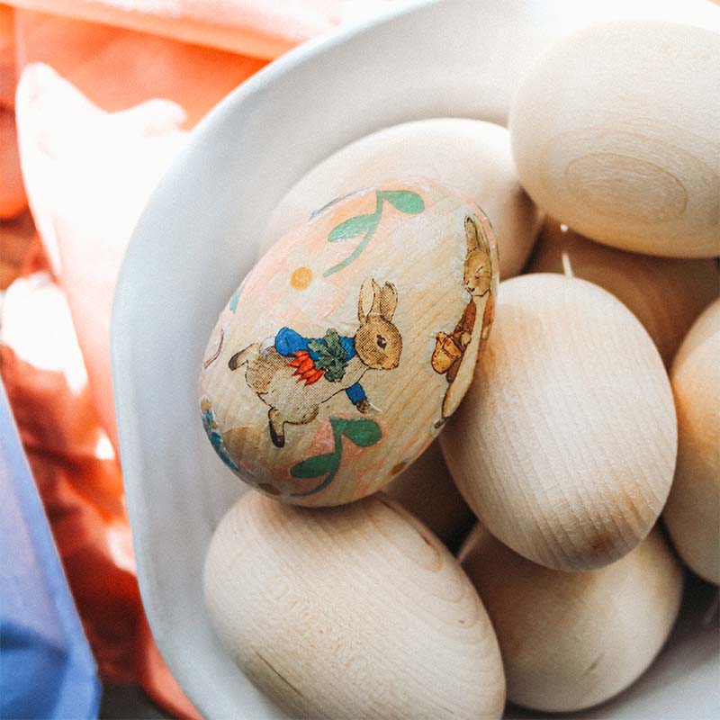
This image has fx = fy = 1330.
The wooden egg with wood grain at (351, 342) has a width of 41 millimetres.
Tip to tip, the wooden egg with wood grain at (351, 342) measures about 60 millimetres.
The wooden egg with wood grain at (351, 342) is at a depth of 219 millimetres.
